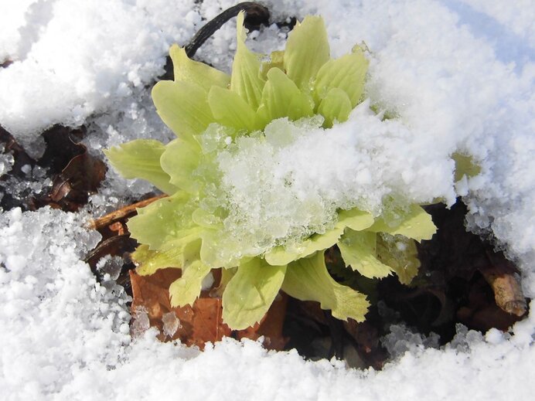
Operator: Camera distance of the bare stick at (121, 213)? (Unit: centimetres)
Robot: 26.1 centimeters
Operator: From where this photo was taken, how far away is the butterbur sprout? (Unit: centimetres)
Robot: 21.9 centimeters
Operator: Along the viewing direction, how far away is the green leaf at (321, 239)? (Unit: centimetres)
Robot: 20.8 centimeters
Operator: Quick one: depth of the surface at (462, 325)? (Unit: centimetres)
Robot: 24.0 centimeters
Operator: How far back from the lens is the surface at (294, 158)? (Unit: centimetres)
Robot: 21.2 centimeters
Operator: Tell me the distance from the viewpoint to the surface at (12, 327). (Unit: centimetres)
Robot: 23.9 centimeters
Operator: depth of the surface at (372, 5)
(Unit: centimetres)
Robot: 26.8 centimeters
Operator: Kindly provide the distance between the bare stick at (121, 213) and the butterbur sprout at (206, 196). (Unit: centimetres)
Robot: 5.2 centimeters
